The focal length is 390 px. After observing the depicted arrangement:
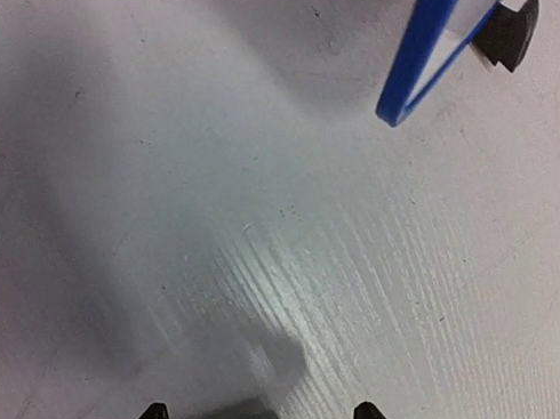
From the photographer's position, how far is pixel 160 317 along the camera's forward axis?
0.341 ft

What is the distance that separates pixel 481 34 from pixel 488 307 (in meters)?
0.108

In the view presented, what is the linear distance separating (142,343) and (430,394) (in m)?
0.105

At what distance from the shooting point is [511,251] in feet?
0.458

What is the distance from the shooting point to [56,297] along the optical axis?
0.096 m

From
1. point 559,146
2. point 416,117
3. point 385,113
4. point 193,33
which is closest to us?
point 385,113

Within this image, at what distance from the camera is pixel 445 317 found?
130mm

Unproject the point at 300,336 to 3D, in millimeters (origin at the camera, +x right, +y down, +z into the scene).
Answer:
(6, 39, 115)

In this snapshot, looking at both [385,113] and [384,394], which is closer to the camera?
[385,113]

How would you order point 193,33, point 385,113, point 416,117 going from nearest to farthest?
point 385,113 < point 193,33 < point 416,117

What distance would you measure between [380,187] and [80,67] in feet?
0.326

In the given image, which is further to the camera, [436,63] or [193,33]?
[436,63]

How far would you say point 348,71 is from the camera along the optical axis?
12.0 cm

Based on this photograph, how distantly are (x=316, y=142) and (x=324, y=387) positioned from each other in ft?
0.257

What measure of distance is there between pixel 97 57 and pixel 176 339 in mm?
86

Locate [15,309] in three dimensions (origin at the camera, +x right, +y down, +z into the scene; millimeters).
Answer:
(-77, 29, 92)

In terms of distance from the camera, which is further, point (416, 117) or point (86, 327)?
point (416, 117)

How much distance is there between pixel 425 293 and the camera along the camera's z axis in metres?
0.127

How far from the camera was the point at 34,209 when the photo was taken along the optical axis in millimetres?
94

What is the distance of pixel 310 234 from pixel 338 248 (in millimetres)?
10

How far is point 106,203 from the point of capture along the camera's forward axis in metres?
0.100

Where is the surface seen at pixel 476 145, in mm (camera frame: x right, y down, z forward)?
(75, -25, 135)

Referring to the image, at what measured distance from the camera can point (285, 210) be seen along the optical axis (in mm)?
114
